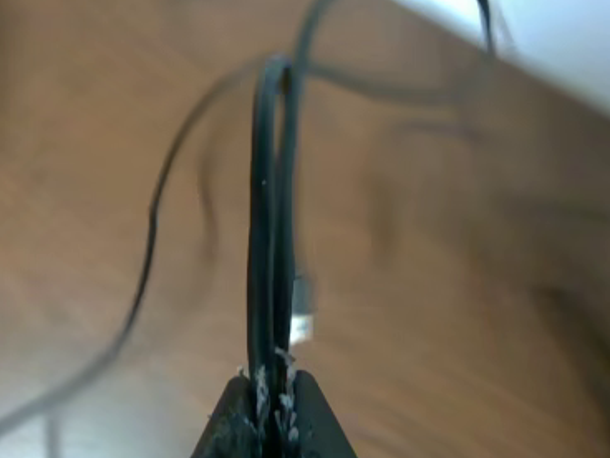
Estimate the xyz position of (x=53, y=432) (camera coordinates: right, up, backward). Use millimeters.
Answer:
(-168, -136, -344)

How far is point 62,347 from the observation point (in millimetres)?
357

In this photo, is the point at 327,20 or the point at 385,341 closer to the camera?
the point at 385,341

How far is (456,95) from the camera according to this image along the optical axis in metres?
0.429

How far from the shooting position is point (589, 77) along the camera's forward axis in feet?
1.348

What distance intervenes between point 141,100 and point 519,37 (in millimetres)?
287

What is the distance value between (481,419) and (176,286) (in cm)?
22.7

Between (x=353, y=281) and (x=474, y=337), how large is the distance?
0.092m

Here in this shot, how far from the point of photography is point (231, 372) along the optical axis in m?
0.364

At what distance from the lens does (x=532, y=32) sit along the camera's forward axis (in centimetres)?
40.1

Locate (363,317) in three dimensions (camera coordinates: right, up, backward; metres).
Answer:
(0.040, -0.062, -0.381)

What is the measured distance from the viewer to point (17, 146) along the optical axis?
15.26 inches

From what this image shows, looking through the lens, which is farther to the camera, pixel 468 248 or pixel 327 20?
pixel 327 20

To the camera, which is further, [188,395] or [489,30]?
[489,30]

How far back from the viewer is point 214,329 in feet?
1.212

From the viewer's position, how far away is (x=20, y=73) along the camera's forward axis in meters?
0.402

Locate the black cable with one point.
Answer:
(269, 219)

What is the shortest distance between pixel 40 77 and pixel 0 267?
0.151 m
